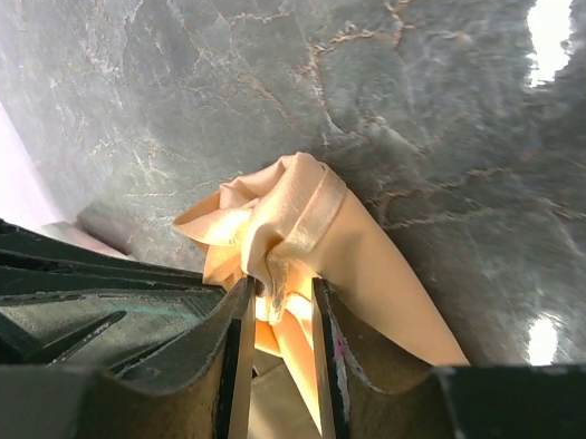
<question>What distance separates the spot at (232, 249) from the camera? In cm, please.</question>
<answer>The depth is 15.3 cm.</answer>
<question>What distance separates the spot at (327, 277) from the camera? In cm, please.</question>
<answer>The depth is 13.7 cm.</answer>
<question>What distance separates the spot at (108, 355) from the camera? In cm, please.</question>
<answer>The depth is 15.3 cm.</answer>
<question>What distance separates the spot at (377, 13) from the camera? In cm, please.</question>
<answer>The depth is 10.7 cm.</answer>
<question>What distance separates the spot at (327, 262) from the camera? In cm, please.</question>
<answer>The depth is 13.5 cm.</answer>
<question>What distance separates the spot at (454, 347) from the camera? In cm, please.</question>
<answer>The depth is 13.6 cm.</answer>
